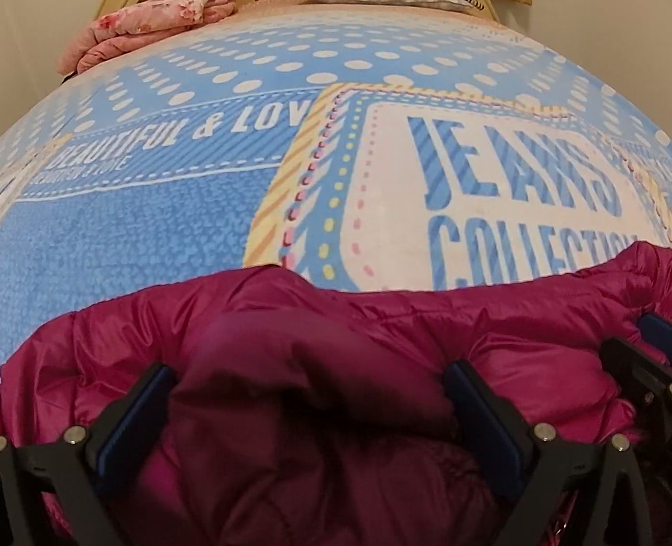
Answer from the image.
<question>Please compute the straight-line distance between the surface at [86, 85] and the surface at [245, 1].</question>
<answer>848 mm</answer>
<question>If you stretched a string from the surface at [231, 362] straight to the surface at [328, 363], how long would it be?</question>
<answer>24 mm</answer>
<question>If I'm looking through this camera, how far away is the surface at [86, 85]?</question>
<answer>443 mm</answer>
